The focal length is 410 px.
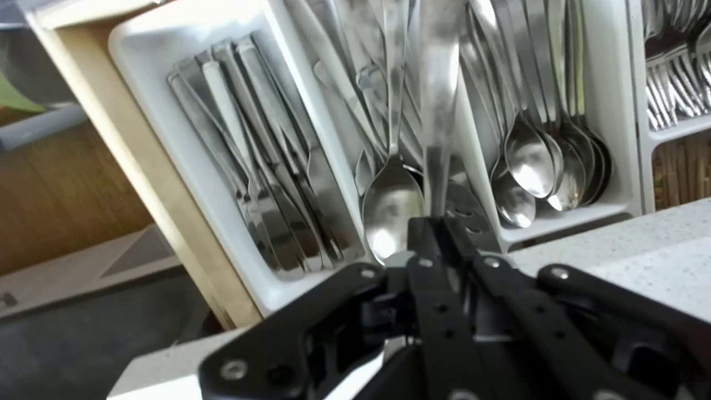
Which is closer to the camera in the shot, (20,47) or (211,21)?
(211,21)

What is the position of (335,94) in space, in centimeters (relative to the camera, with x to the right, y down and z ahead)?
(-1.9, -9.3, 35.2)

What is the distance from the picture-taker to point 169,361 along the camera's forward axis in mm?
316

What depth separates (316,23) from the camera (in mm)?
326

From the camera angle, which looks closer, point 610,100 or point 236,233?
point 610,100

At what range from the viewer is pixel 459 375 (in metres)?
0.07

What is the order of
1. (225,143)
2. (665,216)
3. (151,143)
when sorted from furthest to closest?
(225,143) → (151,143) → (665,216)

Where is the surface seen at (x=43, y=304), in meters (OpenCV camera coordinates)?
(-0.608, 0.200, 0.788)

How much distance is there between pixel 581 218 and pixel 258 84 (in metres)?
0.30

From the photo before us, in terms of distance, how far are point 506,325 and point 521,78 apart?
0.29 metres

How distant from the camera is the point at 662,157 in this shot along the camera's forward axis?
0.36 m

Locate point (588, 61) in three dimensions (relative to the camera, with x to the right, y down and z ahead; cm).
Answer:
(18.4, -11.1, 32.6)

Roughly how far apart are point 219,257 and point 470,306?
0.930 feet

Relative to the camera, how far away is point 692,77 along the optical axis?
32.8 cm

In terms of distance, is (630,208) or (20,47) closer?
(630,208)

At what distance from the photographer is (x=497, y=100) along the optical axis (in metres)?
0.34

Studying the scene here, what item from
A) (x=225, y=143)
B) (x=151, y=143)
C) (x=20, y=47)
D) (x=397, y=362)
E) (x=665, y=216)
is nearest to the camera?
(x=397, y=362)

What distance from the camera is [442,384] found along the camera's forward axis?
7.2 centimetres

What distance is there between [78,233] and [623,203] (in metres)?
1.45

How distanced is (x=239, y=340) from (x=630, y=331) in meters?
0.10

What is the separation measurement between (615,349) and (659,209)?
0.35 meters

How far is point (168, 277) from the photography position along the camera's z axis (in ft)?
2.42

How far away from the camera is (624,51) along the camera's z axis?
30.0 cm
